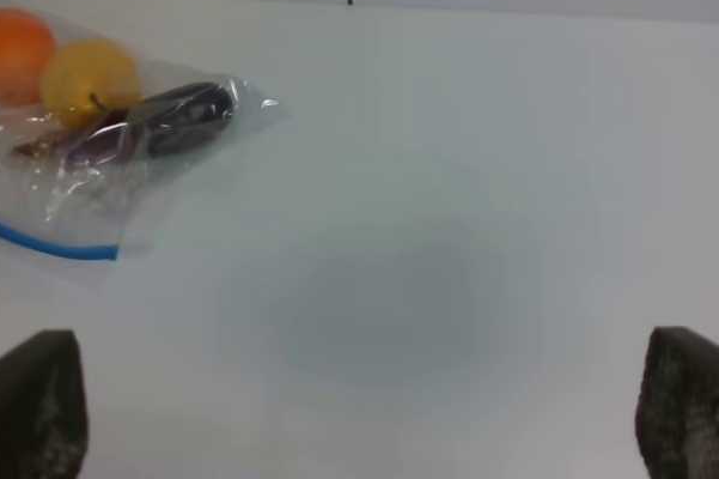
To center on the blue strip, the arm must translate left.
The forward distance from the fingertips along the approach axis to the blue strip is 0.329 m.
